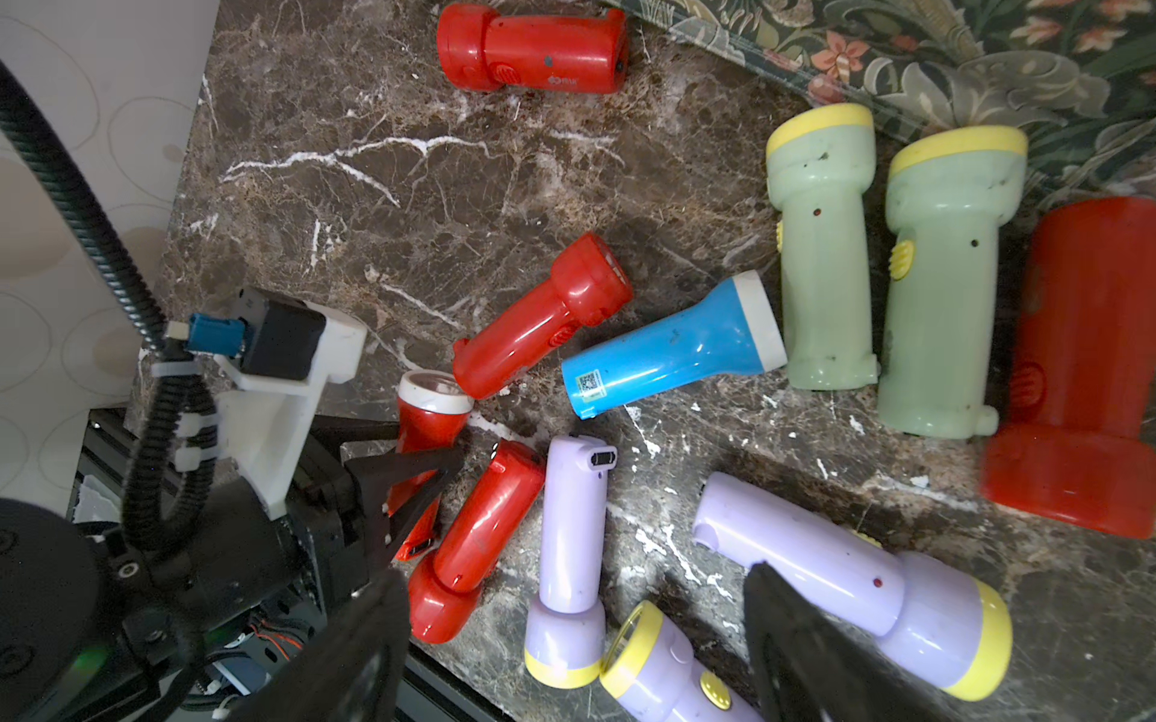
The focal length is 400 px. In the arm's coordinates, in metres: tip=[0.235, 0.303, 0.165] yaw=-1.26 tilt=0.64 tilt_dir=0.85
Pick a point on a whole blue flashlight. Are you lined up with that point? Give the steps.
Whole blue flashlight: pixel (672, 346)
Where the gripper would land if lowered straight down: (671, 471)
Gap right in the picture ≈ 0.006 m
Gap up in the picture ≈ 0.065 m
Picture right, in the arm's axes = (cos(yaw), sin(yaw)) = (cos(-1.26), sin(-1.26)) = (0.306, -0.952)
Picture up, in the arm's axes = (-sin(yaw), cos(yaw)) = (0.952, 0.306)
Move = gap right * picture right + gap up * picture up = 0.006 * (0.306, -0.952) + 0.065 * (0.952, 0.306) = (0.064, 0.014) m
Target = tip + move = (0.235, 0.303) + (0.064, 0.014) = (0.299, 0.317) m
Distance to move = sqrt(0.064^2 + 0.014^2) = 0.066 m
Lined up (within 0.02 m)? 0.066 >= 0.02, so no
